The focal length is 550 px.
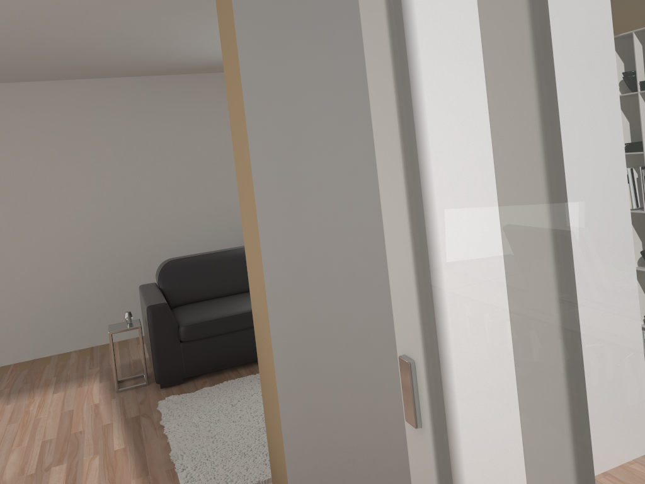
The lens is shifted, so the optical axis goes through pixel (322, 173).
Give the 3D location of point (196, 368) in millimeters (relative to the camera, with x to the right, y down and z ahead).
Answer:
(-964, 1492, 4232)

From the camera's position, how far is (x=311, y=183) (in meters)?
2.06

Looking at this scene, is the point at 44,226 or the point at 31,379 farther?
the point at 44,226

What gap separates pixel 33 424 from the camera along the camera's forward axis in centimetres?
381

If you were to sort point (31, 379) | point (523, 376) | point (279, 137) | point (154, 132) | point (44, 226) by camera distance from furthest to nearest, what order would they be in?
point (154, 132), point (44, 226), point (31, 379), point (279, 137), point (523, 376)

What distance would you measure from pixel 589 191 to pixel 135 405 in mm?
3945

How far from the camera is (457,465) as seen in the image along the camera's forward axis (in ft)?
3.85

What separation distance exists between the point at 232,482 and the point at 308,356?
3.97 ft

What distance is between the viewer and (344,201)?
2113 millimetres

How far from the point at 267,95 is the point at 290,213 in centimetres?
44

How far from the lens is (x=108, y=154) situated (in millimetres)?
5535

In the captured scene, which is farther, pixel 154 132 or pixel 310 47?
pixel 154 132

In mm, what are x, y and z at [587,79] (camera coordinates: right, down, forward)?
(360, -128, 755)

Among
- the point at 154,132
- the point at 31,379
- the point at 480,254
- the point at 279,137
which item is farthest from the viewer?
the point at 154,132

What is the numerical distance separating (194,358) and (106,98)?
279 cm

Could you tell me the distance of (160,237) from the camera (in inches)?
225

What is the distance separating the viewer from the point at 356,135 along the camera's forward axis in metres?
2.14

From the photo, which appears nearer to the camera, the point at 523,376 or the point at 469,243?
the point at 523,376

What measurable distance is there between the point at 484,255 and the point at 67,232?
520cm

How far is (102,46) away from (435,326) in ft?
12.5

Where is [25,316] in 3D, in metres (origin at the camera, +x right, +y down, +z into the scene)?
(-2.81, 1.35, 5.24)

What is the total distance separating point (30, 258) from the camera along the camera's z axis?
527cm

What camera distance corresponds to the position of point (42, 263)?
530 centimetres
